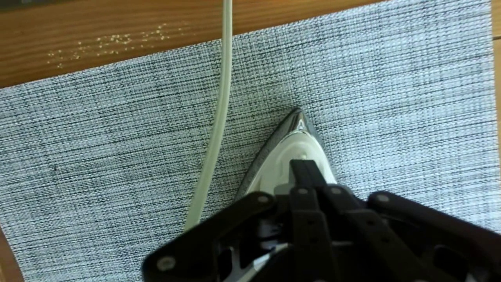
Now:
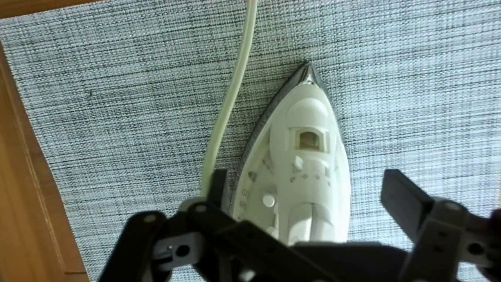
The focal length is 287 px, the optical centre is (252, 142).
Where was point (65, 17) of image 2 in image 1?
[27, 92]
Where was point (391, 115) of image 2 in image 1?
[377, 174]
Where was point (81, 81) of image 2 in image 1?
[45, 156]
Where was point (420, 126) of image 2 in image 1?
[409, 184]
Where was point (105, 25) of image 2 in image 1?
[68, 98]
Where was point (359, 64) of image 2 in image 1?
[338, 124]
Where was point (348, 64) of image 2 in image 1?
[326, 125]
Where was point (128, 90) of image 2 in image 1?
[95, 163]
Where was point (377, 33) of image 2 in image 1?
[352, 92]
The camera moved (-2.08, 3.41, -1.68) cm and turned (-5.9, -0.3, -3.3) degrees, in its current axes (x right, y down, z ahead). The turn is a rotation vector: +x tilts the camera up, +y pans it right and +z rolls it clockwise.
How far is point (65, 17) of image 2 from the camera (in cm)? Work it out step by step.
Same point in image 1: (27, 92)
Lens distortion: small
Without the rotation = (27, 92) rotated by (5.9, 0.3, 3.3) degrees = (28, 48)
Parallax in x = 28 - 65 = -37 px
Pixels from centre = 28 - 252 = -224 px
Depth = (focal length * move right - pixels from centre * move ahead) / parallax = (287 * (-2.08) - (-224) * (-1.68)) / (-37) = (-596.96 - 376.32) / (-37) = -973.28 / (-37) = 26.3 cm
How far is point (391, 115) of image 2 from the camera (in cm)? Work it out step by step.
Same point in image 1: (377, 174)
Lens distortion: small
Without the rotation = (377, 174) rotated by (5.9, 0.3, 3.3) degrees = (377, 152)
Parallax in y = 152 - 115 = 37 px
Pixels from centre = 152 - 142 = 10 px
Depth = (focal length * move down - pixels from centre * move ahead) / parallax = (287 * 3.41 - 10 * (-1.68)) / 37 = (978.67 - (-16.8)) / 37 = 995.47 / 37 = 26.9 cm
